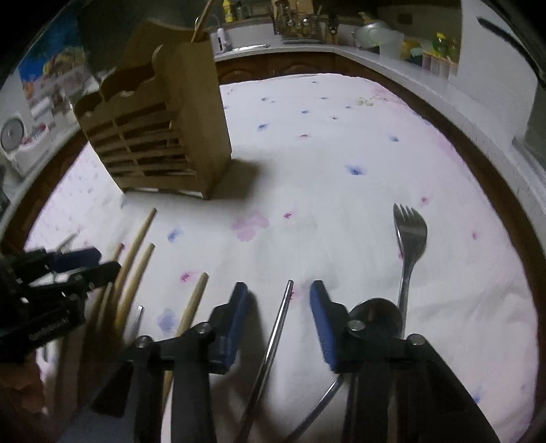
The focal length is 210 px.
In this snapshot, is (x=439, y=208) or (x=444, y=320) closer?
(x=444, y=320)

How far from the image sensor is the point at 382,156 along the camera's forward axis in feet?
0.641

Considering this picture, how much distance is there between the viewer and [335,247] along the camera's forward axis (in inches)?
5.52

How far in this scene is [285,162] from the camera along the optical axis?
0.656 ft

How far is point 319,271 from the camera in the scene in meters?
0.132

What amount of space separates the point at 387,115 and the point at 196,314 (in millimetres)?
354

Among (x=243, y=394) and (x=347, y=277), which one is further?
(x=347, y=277)

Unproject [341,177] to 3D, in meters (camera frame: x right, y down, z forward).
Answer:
(0.058, -0.051, 0.180)

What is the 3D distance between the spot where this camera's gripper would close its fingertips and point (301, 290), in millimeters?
14

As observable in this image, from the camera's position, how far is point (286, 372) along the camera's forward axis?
0.098 meters

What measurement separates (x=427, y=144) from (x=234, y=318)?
299mm

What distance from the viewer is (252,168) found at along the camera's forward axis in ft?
0.654

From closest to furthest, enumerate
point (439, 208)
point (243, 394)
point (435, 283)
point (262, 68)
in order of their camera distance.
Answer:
1. point (243, 394)
2. point (435, 283)
3. point (439, 208)
4. point (262, 68)

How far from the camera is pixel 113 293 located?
13.1cm

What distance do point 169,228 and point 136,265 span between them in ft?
0.142

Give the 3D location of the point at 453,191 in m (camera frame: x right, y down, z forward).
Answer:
(0.187, -0.046, 0.161)

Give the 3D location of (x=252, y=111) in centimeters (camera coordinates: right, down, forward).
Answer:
(-3.8, -19.1, 28.8)

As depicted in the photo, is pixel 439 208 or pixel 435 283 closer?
pixel 435 283

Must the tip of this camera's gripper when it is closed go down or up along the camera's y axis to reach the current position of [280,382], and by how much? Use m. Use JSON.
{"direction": "down", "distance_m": 0.045}

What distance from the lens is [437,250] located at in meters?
0.128

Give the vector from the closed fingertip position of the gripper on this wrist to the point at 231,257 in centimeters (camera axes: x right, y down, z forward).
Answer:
(-3.3, -2.1, 1.5)

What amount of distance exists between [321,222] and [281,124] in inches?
6.60

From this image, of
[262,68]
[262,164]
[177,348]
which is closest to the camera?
[177,348]

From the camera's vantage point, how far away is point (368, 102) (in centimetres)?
28.8

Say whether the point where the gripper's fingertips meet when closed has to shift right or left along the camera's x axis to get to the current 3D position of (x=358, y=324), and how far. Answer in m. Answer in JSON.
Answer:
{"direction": "right", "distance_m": 0.032}

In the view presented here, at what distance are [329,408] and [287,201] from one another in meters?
0.150

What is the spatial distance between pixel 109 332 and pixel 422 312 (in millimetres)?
226
